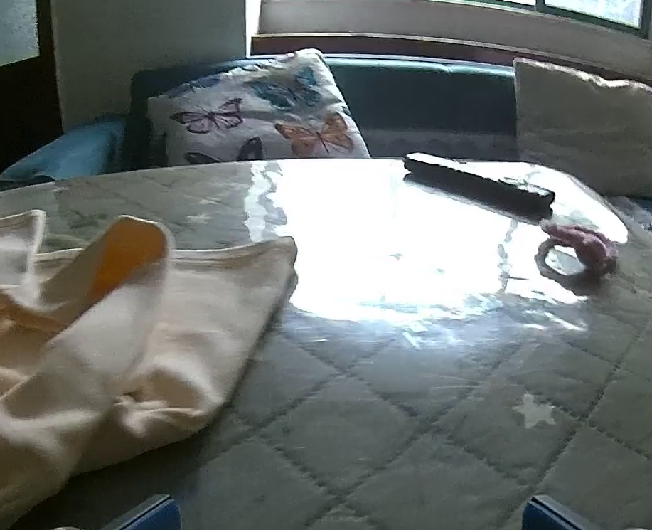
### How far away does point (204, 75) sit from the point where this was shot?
178.9 cm

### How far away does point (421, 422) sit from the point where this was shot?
22.0 cm

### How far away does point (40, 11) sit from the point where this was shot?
178.5 cm

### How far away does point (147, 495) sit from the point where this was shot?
18.3 cm

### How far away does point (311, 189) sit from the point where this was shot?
51.5 cm

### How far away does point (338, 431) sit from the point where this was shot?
21.6 cm

